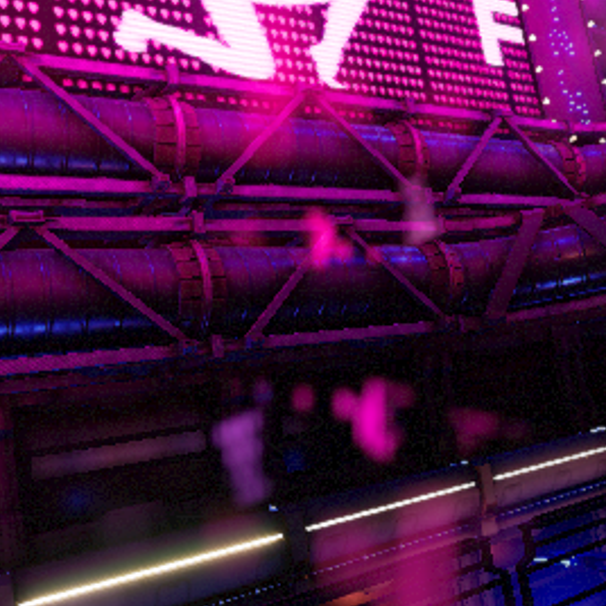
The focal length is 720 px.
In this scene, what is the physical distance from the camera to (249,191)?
40.4 ft

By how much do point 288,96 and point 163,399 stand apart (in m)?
6.24

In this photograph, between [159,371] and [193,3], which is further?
[193,3]

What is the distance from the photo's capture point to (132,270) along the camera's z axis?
35.3ft

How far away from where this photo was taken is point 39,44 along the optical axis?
12.6 metres

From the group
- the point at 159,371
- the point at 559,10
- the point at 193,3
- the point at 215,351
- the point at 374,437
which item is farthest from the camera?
the point at 559,10

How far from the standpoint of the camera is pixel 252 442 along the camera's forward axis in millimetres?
14663

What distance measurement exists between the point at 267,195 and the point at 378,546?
768 centimetres

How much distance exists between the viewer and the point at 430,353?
17294mm

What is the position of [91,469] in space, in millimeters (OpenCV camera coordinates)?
(-3808, 3042, 13361)

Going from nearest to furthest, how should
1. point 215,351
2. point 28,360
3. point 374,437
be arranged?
point 28,360 < point 215,351 < point 374,437

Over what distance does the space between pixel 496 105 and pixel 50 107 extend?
11433mm

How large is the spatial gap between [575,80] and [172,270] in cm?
1445

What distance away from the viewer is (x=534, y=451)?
17.4 meters

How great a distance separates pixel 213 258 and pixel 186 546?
5100mm

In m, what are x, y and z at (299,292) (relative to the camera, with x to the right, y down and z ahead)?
(-0.02, -0.16, 12.14)

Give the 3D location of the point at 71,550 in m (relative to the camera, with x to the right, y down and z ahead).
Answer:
(-3.95, 4.28, 12.63)

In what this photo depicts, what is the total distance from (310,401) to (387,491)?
2574 millimetres

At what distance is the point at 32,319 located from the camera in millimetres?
10033

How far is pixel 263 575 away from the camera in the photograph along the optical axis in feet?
43.7

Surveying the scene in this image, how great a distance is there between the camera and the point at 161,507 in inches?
529

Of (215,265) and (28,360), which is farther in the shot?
(215,265)

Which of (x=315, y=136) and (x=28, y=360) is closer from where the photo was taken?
(x=28, y=360)
